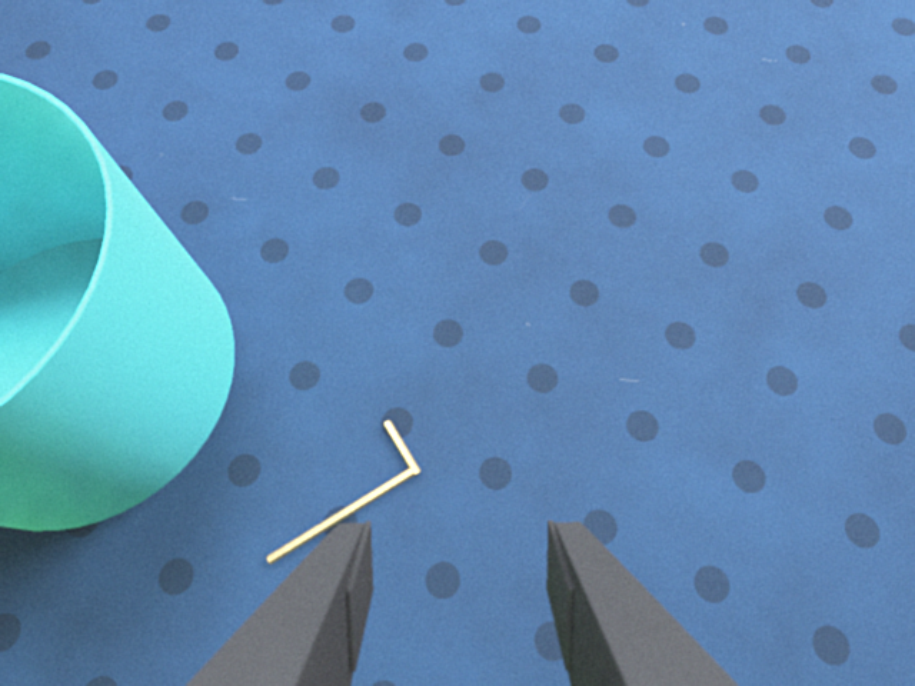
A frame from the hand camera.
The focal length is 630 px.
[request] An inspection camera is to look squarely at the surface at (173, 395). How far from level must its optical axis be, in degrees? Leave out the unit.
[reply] 0
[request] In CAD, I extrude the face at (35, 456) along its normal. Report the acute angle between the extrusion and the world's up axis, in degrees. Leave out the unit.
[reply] 90
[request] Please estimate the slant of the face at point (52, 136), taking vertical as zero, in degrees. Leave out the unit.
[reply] 0
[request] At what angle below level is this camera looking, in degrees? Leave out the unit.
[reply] 68
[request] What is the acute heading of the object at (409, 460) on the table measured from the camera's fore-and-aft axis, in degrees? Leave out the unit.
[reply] 59
